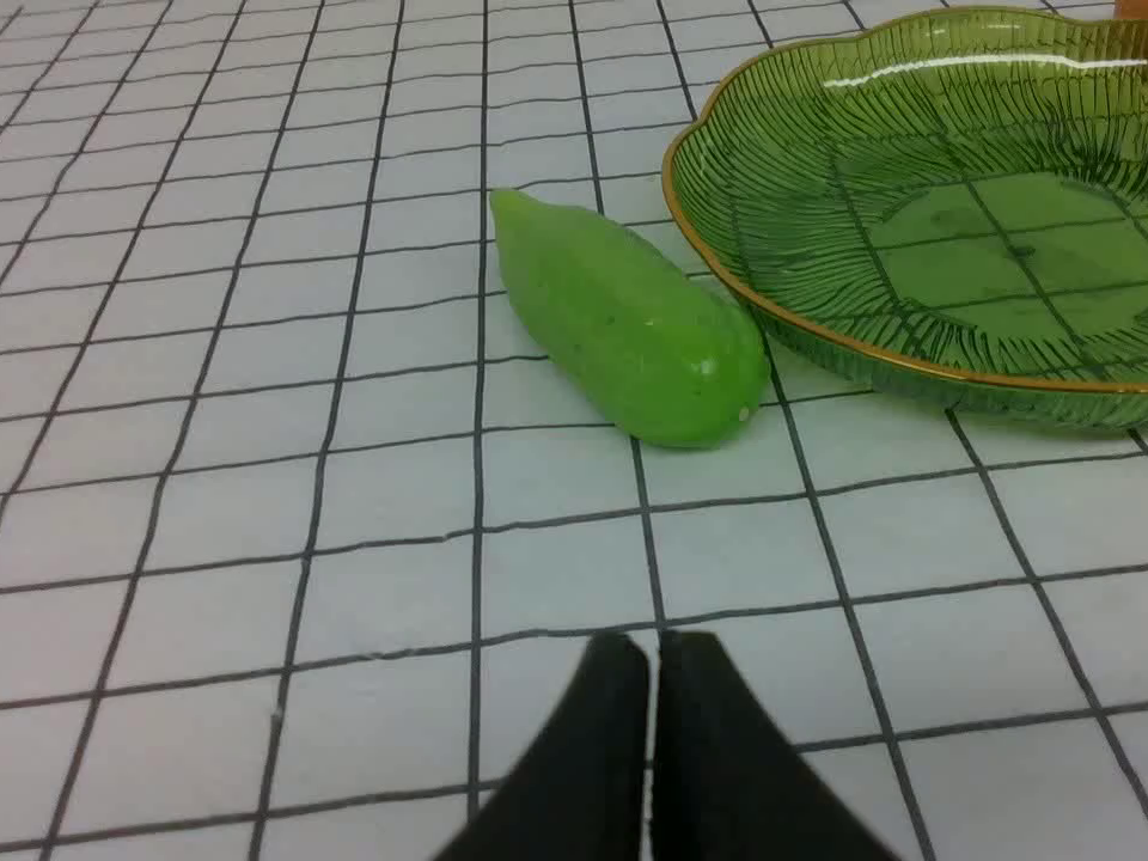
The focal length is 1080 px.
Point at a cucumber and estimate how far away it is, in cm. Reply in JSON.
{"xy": [630, 324], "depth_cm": 30.5}
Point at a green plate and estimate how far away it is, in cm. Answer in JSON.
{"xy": [1007, 239], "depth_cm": 39.6}
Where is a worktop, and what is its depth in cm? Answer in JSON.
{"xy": [218, 477], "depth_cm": 32.8}
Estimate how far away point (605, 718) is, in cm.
9.4
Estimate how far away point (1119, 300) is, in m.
0.36
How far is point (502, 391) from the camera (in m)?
0.35
